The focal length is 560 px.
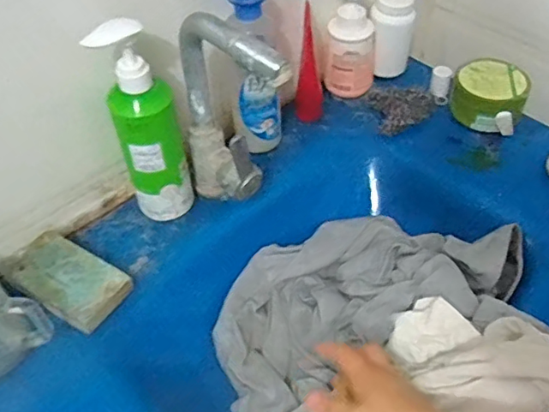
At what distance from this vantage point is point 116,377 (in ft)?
1.832

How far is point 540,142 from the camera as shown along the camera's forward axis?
711mm

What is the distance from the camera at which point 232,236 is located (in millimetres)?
700

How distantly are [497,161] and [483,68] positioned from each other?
0.444ft

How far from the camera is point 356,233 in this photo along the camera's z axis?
0.719m

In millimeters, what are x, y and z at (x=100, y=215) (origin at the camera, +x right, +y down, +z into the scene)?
(-204, 11, 675)

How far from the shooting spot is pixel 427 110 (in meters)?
0.741

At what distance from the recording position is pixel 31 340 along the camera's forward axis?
0.552 metres

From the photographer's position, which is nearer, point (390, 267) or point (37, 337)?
point (37, 337)

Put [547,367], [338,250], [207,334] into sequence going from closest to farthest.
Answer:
[547,367], [207,334], [338,250]

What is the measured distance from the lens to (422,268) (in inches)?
25.38

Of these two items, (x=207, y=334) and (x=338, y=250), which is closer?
(x=207, y=334)

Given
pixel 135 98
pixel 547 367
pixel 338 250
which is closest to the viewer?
pixel 547 367

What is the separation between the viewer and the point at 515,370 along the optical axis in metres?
0.467

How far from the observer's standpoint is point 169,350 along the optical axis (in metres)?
0.604

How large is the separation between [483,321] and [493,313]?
1.5cm

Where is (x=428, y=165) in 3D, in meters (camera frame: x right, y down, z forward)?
(0.202, -0.053, 0.714)

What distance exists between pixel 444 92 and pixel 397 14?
128mm

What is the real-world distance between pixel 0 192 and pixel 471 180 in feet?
1.772

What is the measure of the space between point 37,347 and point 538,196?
1.910 feet

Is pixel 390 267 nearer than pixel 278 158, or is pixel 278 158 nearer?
pixel 390 267

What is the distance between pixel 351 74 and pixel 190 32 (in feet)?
0.980

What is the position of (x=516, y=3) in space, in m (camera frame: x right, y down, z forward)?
(0.350, -0.293, 0.776)
